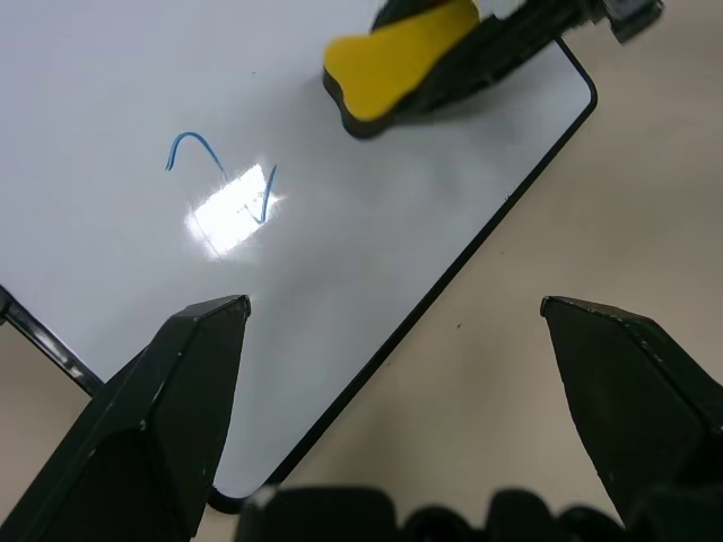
The eraser at pixel 398,71 has a depth from the camera of 0.175 metres.
Measured in 3D, the distance from the eraser at pixel 398,71 to the squiggle at pixel 207,147 is 0.079 metres.
Between point 327,332 and point 567,306, the distance is 0.093 metres.
Between the squiggle at pixel 207,147 and point 594,347, the one closer to the camera is point 594,347.
For point 567,306 versus point 327,332, closer to the camera is point 567,306.
Taking point 624,471 as the reference, point 279,248 is farther away by 0.093 metres.
